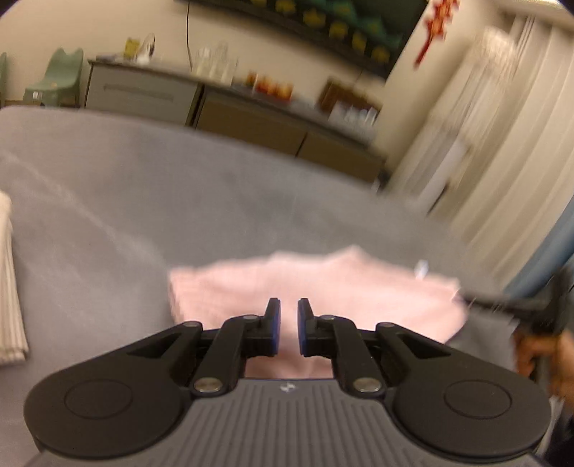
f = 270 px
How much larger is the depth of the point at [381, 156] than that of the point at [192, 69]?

Roughly 0.9 feet farther from the camera.

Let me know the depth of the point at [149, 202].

Maybe 0.8 feet.

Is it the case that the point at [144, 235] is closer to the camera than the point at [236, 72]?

yes

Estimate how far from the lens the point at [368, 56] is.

Around 4.3 feet.

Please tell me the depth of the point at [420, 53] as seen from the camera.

4.5 feet or so.

